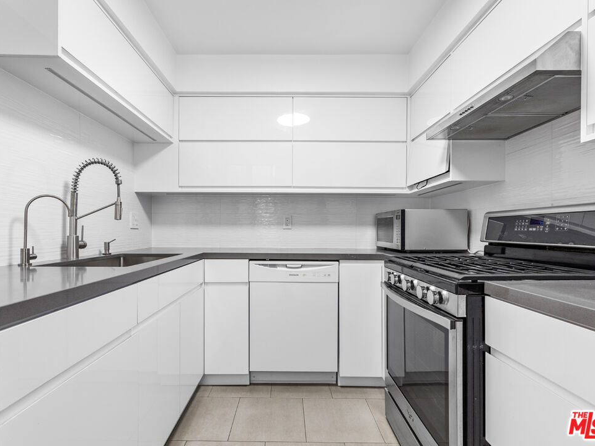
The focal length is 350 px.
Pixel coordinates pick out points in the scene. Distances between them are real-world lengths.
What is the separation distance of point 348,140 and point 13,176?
1.97m

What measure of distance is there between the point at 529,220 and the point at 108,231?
225 centimetres

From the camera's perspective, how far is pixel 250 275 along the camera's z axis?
2.26 m

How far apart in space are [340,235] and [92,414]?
7.17 feet

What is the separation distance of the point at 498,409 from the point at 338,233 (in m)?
1.91

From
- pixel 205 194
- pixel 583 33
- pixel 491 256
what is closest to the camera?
pixel 583 33

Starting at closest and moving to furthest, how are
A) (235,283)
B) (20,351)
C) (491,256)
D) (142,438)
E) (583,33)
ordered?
(20,351)
(583,33)
(142,438)
(491,256)
(235,283)

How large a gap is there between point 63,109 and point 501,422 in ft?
7.02

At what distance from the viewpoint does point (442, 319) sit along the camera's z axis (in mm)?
1199

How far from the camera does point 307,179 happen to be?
2.54 m

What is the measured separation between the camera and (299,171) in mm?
2532

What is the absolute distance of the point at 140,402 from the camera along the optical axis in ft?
4.12

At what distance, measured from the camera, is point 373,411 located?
2026 mm

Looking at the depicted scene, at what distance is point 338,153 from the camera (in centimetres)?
254

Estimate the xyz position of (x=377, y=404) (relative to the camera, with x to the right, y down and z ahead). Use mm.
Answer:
(476, 1089, 2110)

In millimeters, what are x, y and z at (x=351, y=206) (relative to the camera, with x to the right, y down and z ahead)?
(438, -135, 2876)

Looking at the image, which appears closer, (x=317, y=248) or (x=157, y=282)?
(x=157, y=282)

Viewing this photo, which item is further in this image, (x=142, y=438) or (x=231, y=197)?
(x=231, y=197)

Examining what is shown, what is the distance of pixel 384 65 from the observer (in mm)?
2497

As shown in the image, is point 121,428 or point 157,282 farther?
point 157,282

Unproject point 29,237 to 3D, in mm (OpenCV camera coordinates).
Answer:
(-1137, 62, 1427)

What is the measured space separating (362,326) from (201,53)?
2186 millimetres

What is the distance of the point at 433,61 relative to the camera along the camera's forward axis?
205cm
